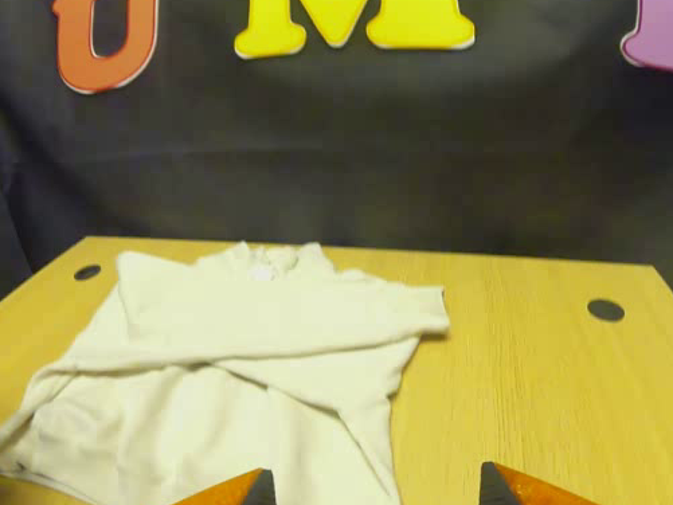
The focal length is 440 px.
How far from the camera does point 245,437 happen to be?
351 mm

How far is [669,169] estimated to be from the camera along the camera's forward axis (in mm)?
520

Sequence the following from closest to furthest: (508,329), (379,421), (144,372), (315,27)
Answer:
(379,421) < (144,372) < (508,329) < (315,27)

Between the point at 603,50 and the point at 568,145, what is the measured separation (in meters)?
0.18

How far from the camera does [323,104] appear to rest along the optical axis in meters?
0.62

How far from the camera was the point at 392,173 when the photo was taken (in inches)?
25.44

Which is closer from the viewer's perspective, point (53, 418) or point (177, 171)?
point (53, 418)

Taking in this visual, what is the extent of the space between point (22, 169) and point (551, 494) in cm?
115.0

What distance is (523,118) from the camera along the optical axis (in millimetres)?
556

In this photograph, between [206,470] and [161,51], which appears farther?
[161,51]

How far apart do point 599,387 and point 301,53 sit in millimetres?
640

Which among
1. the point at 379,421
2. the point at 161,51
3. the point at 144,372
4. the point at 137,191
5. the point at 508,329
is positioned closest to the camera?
the point at 379,421

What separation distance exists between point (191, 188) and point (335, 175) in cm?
27.1

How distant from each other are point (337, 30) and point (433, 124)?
0.708 ft

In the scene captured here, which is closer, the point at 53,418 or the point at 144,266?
the point at 53,418

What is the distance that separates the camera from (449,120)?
58.4 cm

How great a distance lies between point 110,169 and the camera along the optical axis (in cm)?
76.3

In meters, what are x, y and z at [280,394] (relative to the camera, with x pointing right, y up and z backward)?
(-0.056, -0.153, -0.390)

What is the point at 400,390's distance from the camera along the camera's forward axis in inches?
15.94

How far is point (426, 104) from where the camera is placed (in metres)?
0.58

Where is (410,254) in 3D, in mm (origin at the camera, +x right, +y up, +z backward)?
(119, -3, -687)

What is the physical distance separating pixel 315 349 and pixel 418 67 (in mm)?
455

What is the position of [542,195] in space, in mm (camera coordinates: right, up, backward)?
(313, 104, -603)
